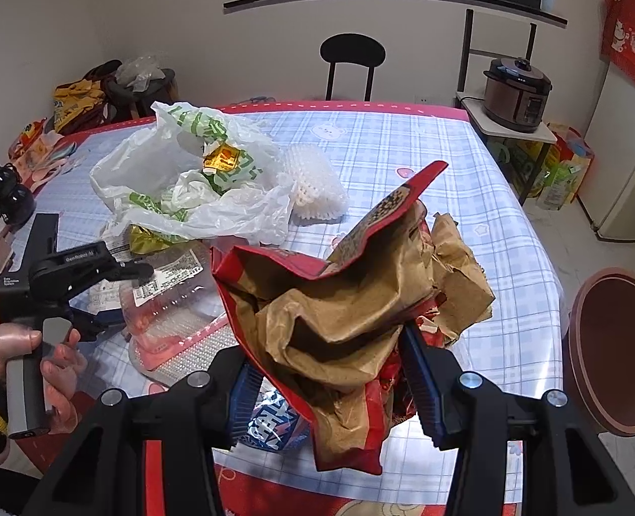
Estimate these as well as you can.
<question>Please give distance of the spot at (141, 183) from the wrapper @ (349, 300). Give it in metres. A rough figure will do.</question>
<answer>0.31m</answer>
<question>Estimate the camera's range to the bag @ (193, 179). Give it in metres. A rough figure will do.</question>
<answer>0.32m</answer>
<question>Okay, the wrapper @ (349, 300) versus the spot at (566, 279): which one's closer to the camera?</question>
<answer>the wrapper @ (349, 300)</answer>
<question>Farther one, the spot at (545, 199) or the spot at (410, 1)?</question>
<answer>the spot at (545, 199)</answer>
